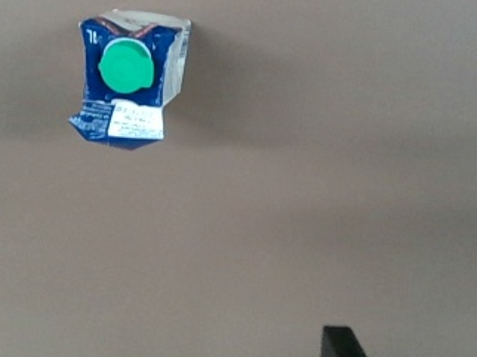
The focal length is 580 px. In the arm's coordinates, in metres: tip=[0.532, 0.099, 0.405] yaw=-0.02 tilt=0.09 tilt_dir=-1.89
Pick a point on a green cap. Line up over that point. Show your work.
Green cap: at (128, 61)
Where the gripper would land: (191, 108)
Gap right in the image ≈ -0.034 m
Gap up in the image ≈ 0.062 m
Image right, in the arm's axes = (cos(yaw), sin(yaw)) = (cos(-0.02), sin(-0.02)) = (1.000, -0.020)
Image up, in the arm's axes = (-sin(yaw), cos(yaw)) = (0.020, 1.000)
Move = gap right * image right + gap up * image up = -0.034 * (1.000, -0.020) + 0.062 * (0.020, 1.000) = (-0.033, 0.063) m
Goal = tip + move = (0.532, 0.099) + (-0.033, 0.063) = (0.499, 0.162) m
Length of the move = sqrt((-0.033)^2 + 0.063^2) = 0.071 m
Lined up already (within 0.02 m)? 0.071 >= 0.02, so no
